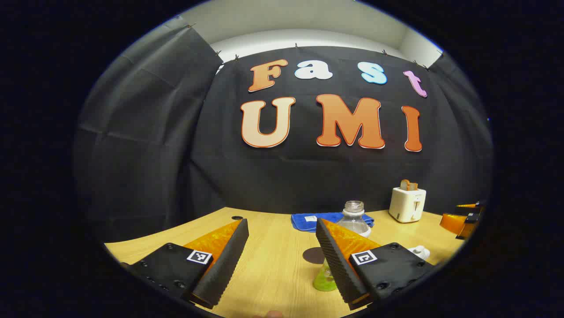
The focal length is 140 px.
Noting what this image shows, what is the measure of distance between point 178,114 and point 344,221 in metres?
0.90

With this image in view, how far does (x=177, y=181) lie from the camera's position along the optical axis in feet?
2.04

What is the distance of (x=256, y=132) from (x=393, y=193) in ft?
2.73

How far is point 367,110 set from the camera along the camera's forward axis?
0.63m

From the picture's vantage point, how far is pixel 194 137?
0.77 metres

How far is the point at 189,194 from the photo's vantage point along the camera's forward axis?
718mm

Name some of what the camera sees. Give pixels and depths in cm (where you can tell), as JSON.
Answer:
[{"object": "dark round coaster", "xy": [313, 255], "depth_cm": 31.0}, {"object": "teacup", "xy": [418, 251]}, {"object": "bottle", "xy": [354, 217], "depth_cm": 15.4}]

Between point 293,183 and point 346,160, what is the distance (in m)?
0.29

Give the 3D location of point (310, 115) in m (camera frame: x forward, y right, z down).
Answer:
(0.690, 0.155, -0.267)

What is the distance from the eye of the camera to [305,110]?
0.70 metres

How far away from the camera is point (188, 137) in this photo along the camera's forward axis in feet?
2.32

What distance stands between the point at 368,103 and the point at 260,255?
0.92 metres

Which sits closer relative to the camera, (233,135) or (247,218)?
(247,218)

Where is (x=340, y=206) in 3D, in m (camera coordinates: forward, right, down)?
(0.644, 0.306, 0.263)

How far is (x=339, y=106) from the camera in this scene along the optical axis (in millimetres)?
660

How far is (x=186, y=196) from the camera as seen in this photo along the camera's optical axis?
0.68m
